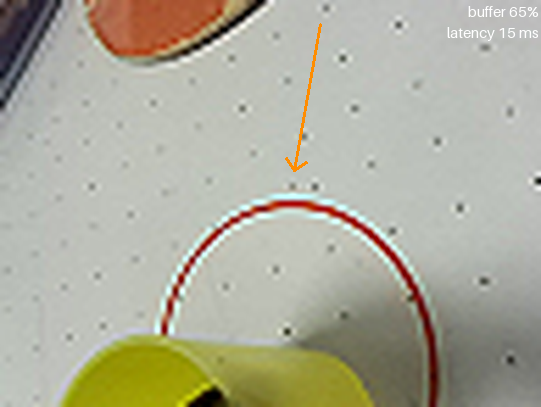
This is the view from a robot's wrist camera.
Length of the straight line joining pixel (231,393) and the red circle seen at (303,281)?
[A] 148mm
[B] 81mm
B

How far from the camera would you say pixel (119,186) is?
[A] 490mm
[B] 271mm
B

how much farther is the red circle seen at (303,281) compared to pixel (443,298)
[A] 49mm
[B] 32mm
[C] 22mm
B

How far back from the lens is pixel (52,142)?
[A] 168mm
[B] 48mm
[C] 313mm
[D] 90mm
C

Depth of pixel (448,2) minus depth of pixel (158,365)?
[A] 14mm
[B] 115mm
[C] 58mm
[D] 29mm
D

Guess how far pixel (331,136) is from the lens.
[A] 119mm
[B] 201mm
B

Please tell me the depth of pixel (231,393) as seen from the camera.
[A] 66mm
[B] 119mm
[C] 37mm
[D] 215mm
B

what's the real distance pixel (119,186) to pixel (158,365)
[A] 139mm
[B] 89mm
A

